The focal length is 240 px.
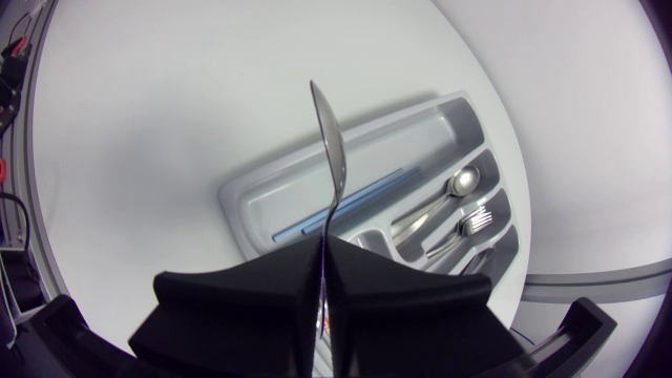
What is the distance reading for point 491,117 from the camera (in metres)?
0.42

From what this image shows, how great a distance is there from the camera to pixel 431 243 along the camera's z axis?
26.0cm

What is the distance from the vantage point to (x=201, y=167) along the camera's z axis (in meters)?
0.21

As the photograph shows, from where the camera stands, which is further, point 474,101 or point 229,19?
point 474,101

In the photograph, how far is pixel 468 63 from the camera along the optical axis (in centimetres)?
44.3

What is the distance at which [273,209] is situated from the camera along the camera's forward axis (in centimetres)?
22.8

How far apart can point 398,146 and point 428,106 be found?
66mm

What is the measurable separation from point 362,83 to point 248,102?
0.506 feet

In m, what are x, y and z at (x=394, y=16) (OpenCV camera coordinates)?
(0.133, -0.314, 0.377)

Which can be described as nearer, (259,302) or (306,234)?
(259,302)

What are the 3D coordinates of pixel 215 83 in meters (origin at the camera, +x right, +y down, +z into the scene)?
(-0.124, -0.105, 0.234)

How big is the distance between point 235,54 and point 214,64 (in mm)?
30

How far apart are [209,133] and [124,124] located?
0.353 ft

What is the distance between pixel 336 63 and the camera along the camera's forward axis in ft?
0.97

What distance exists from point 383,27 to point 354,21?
0.06m

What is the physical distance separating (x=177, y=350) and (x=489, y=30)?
0.70 m

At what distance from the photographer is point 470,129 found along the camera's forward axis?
31.4cm

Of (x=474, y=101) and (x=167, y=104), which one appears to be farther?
(x=474, y=101)

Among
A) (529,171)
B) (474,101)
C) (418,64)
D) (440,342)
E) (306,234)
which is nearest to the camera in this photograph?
(440,342)

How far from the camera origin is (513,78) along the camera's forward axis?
16.71 inches

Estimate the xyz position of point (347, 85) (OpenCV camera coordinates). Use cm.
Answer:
(2.7, -11.9, 29.3)

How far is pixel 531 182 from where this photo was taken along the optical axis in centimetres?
50.0

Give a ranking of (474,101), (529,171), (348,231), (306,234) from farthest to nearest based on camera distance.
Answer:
1. (529,171)
2. (474,101)
3. (306,234)
4. (348,231)
